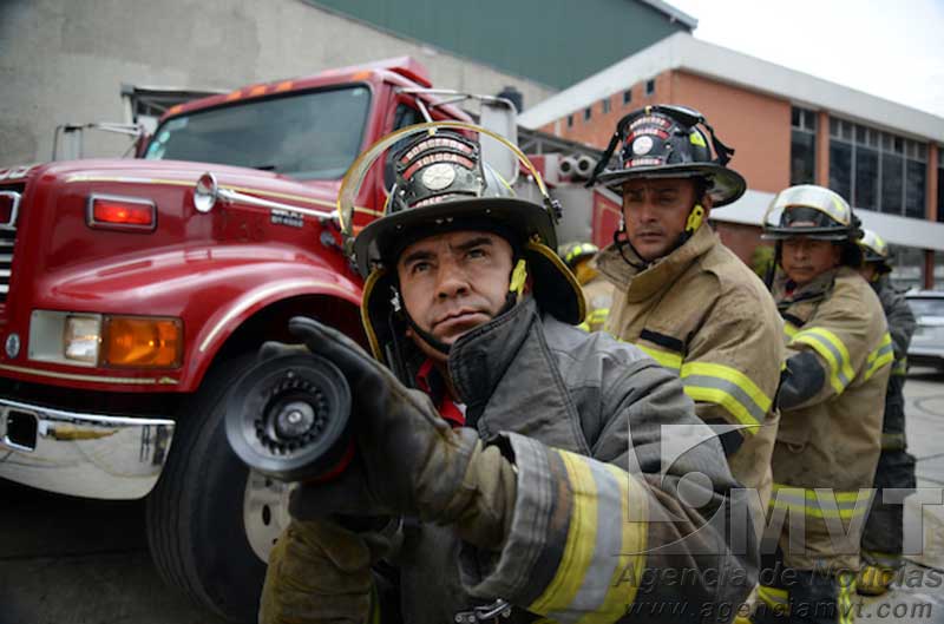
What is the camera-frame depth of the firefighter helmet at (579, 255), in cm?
513.7
